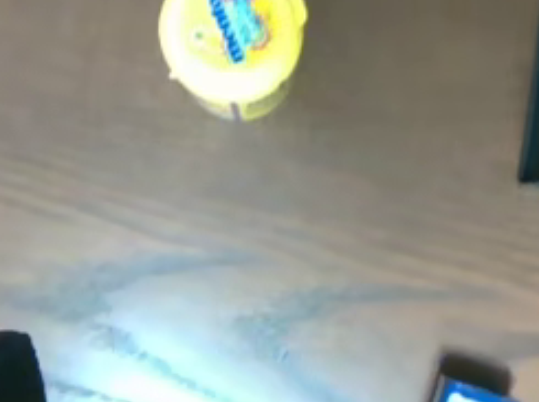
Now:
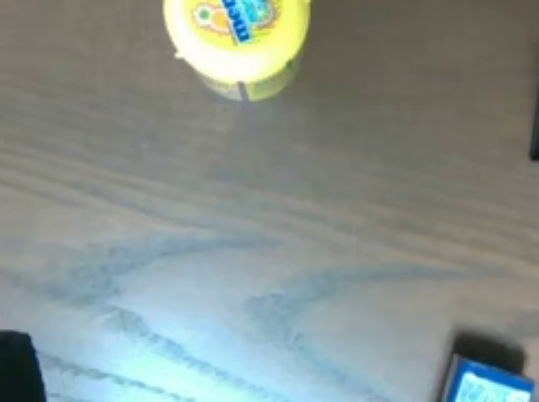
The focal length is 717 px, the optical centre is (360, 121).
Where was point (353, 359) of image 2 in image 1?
[340, 379]
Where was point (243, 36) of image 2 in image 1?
[237, 57]
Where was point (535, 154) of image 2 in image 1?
[523, 177]
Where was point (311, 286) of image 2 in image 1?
[299, 306]
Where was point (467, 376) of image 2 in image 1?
[453, 397]
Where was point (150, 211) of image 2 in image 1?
[140, 229]
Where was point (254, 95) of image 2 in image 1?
[246, 115]
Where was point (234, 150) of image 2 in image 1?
[225, 169]
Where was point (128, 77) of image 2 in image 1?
[121, 95]
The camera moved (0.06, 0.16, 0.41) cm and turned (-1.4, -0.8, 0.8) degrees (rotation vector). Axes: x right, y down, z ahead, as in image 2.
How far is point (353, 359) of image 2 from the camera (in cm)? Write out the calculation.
In image 1: (340, 379)
Lens distortion: small
Corrected for the turn = (340, 379) rotated by (1.4, 0.8, -0.8) degrees = (354, 359)
Parallax in x = 354 - 353 = 1 px, too small to triangulate
Estimated depth ≈ 35.5 cm
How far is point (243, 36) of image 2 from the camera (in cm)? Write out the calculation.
In image 1: (237, 57)
Lens distortion: small
Corrected for the turn = (237, 57) rotated by (1.4, 0.8, -0.8) degrees = (246, 41)
Parallax in y = 41 - 36 = 5 px, too small to triangulate
Estimated depth ≈ 27.2 cm
